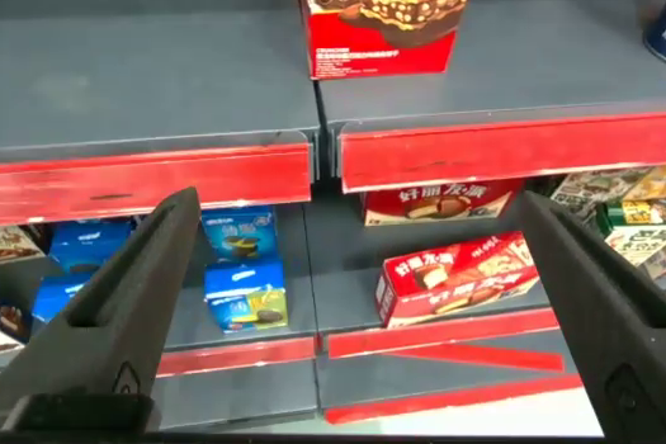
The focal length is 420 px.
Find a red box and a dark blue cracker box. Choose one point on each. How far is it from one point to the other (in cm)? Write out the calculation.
Red box: pixel (379, 29), depth ≈ 26.5 cm
Dark blue cracker box: pixel (245, 289), depth ≈ 53.0 cm
Offset in the image plane ≈ 25.8 cm
Depth offset = 53.0 - 26.5 = 26.5 cm
Total distance = sqrt(offset in the image plane^2 + depth offset^2) = sqrt(25.8^2 + 26.5^2) = 37.0 cm
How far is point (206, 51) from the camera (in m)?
0.31
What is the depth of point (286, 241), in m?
0.73
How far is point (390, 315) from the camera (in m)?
0.61
